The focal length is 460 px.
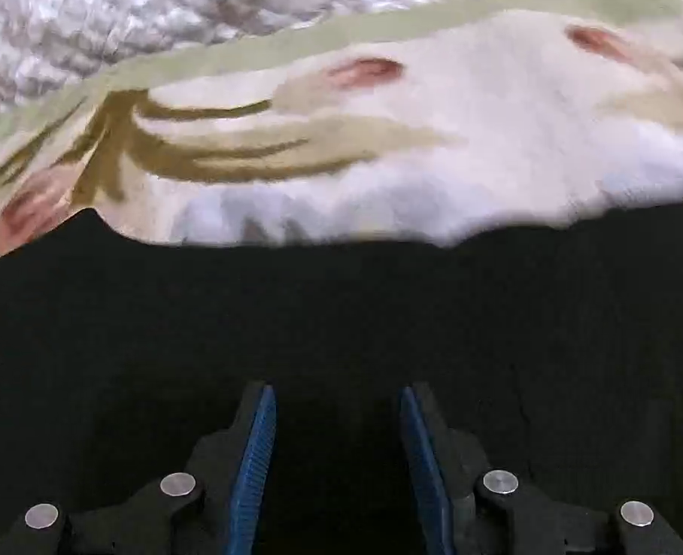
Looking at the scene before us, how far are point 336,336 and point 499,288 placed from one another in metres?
0.06

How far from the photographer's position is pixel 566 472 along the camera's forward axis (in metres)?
0.12

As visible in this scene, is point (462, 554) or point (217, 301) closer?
point (462, 554)

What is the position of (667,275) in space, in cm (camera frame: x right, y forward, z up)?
(12.0, 13.9, 0.1)

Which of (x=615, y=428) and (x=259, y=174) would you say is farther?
(x=259, y=174)

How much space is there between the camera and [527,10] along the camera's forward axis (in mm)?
299

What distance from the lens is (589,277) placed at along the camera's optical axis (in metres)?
0.15

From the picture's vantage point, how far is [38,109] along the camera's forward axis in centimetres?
38.6

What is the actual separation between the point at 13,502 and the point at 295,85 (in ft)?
1.01

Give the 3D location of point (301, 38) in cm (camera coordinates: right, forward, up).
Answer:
(-3.4, 35.8, 20.5)

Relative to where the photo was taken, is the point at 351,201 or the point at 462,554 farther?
the point at 351,201

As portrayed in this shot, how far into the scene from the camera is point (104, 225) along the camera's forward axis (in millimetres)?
229

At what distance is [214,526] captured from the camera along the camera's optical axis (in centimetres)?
6.9

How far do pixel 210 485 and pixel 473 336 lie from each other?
0.344 feet

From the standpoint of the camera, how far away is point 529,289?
157 millimetres

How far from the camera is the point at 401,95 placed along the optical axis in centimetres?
27.7

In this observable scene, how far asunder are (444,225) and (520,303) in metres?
0.07

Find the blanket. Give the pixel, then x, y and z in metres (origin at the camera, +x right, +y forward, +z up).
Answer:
(489, 91), at (0.093, 0.264, 0.117)
